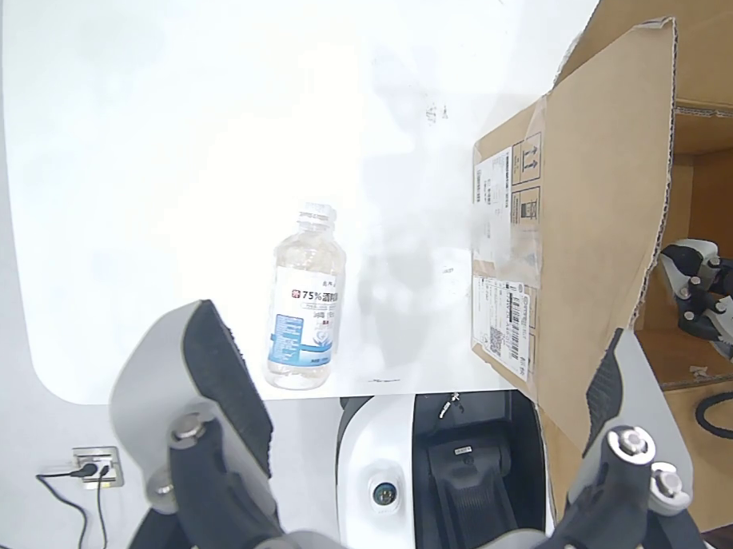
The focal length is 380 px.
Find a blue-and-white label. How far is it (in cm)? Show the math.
Position in the image: (305, 300)
Opposite edges: (298, 366), (308, 271)
Apparent size = √((308 − 298)² + (366 − 271)²) = 96 px
Physical size ≈ 8.9 cm
Distance from the camera = focal length × physical size ÷ apparent size = 380 × 8.9 ÷ 96 = 35.2 cm
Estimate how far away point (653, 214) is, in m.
0.168
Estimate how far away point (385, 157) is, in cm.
40.0
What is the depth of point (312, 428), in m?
1.070
